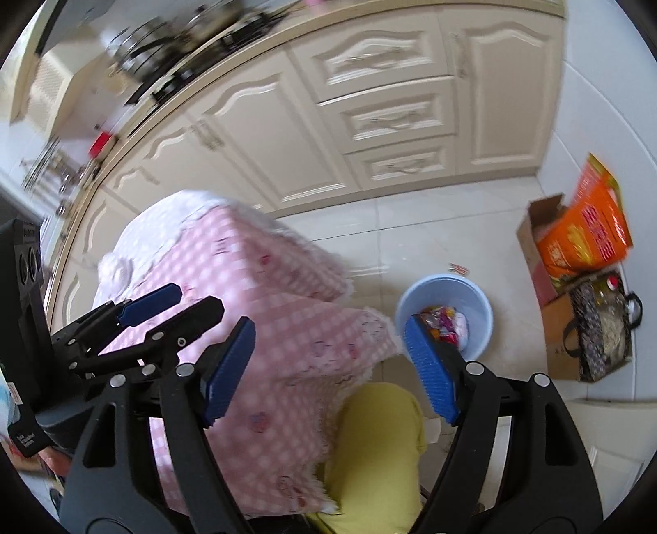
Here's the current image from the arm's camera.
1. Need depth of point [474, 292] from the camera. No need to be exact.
56 centimeters from the camera.
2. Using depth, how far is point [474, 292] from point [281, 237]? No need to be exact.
They're about 49 centimeters apart.
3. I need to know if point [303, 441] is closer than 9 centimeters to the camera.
no
